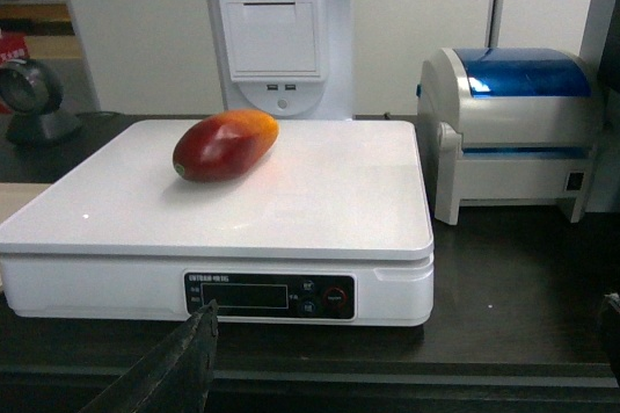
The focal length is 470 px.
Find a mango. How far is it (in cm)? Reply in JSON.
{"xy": [220, 147], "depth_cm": 41.5}
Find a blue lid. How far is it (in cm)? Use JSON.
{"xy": [511, 78], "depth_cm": 48.5}
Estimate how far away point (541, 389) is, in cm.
37.8
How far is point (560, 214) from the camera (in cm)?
56.1
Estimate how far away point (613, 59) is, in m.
0.466
